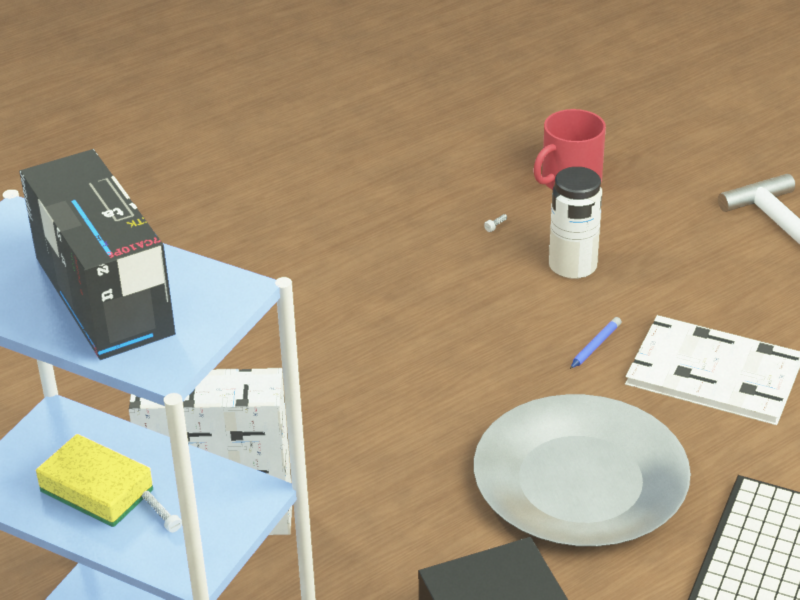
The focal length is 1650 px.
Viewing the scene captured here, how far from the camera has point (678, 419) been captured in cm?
196.0

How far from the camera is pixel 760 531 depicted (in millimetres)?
1797

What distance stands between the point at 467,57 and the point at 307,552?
4.080 ft

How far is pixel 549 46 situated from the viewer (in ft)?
8.708

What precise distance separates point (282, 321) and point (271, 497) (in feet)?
0.670

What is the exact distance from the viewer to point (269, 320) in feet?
6.957

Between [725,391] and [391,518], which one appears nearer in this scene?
[391,518]

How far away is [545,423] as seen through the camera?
6.374 feet

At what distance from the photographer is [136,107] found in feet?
8.307

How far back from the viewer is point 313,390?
201.3cm

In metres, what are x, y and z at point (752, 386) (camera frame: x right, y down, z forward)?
(0.425, 0.104, 1.985)

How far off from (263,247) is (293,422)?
79.9 cm

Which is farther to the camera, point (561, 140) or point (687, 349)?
point (561, 140)

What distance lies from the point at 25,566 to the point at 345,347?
497mm

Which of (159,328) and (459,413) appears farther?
(459,413)

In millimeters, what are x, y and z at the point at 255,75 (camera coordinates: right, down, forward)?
(-228, -354, 2600)

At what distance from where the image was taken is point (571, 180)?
2105mm
